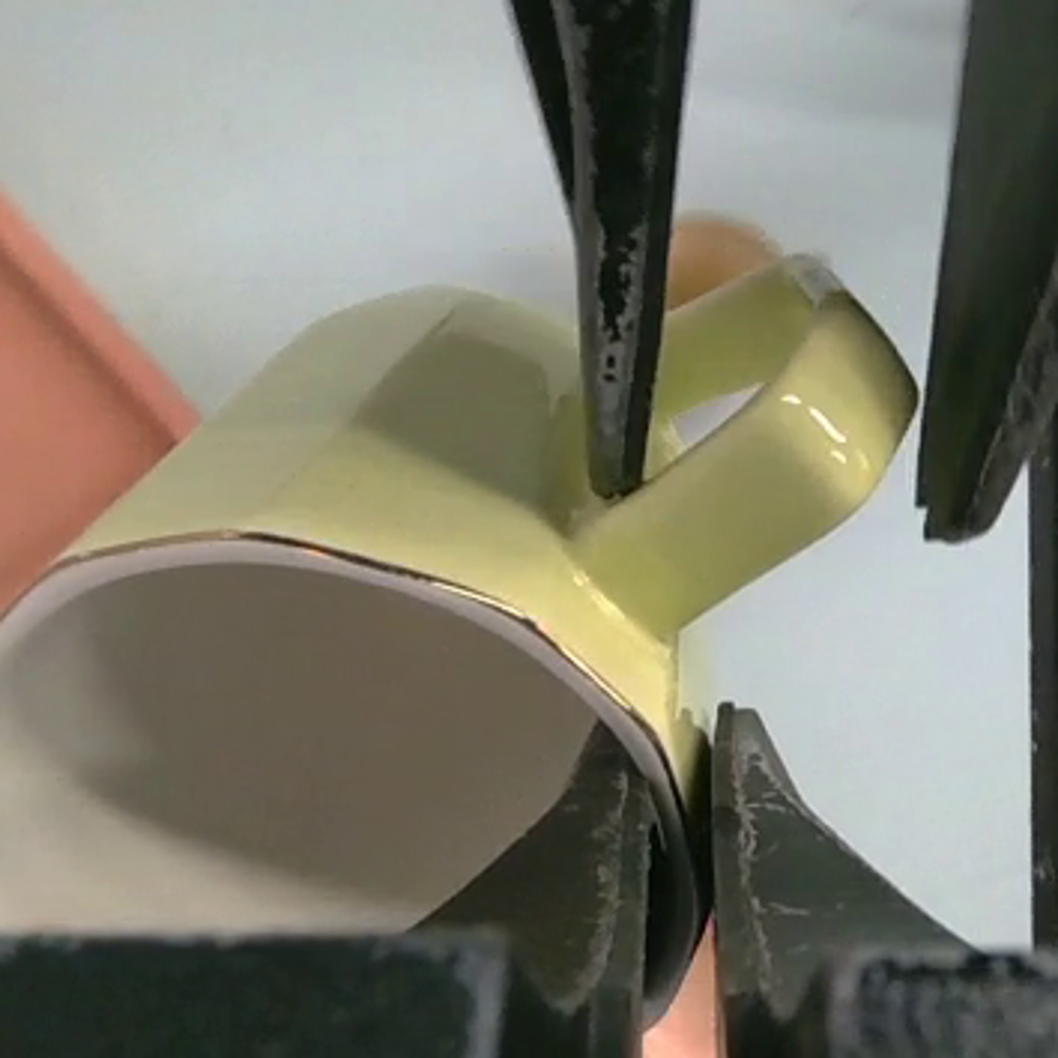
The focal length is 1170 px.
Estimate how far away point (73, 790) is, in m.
0.143
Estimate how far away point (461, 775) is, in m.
0.166
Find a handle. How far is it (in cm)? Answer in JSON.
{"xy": [802, 452], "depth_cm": 11.7}
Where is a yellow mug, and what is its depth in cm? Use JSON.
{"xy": [372, 733], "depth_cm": 16.3}
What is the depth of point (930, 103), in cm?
53.1
